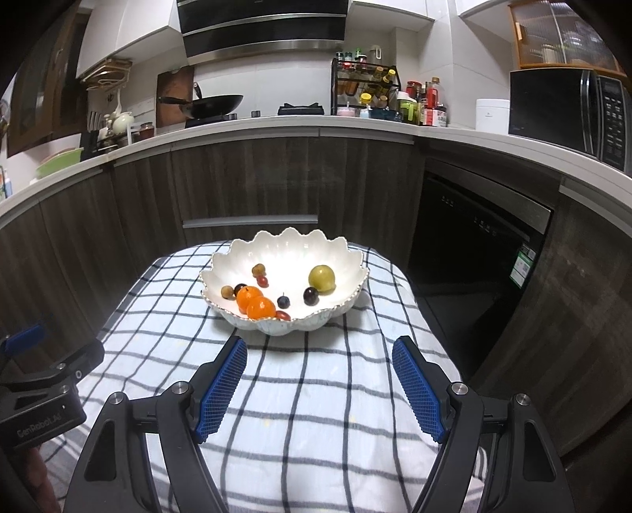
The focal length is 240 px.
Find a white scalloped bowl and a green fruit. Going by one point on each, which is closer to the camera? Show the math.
White scalloped bowl: pixel (288, 255), depth ~ 51.4 cm
Green fruit: pixel (321, 276), depth ~ 41.9 cm
Depths: 41.9 < 51.4
Closer to the camera: green fruit
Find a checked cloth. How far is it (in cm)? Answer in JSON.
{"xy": [319, 430], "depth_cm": 22.8}
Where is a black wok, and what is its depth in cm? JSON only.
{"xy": [216, 105], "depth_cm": 83.5}
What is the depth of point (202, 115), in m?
0.865
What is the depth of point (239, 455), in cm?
19.5
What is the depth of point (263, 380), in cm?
28.8
